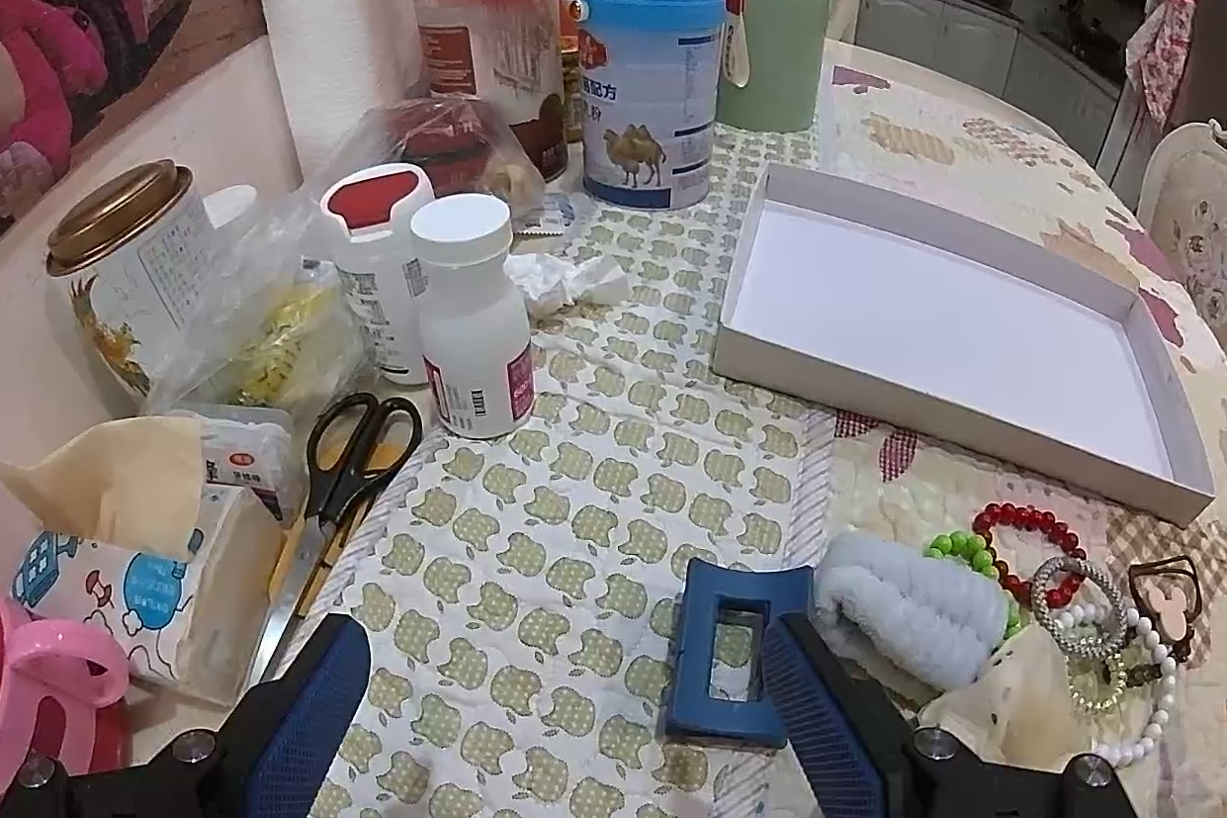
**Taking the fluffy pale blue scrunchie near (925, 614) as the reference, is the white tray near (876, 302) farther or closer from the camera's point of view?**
farther

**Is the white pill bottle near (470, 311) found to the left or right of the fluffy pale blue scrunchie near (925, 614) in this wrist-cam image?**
left

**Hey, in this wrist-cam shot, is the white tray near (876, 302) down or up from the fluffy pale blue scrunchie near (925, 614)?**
up

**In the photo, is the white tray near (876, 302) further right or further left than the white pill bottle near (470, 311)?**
right

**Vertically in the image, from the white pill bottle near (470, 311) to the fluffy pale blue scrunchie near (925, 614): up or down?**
down

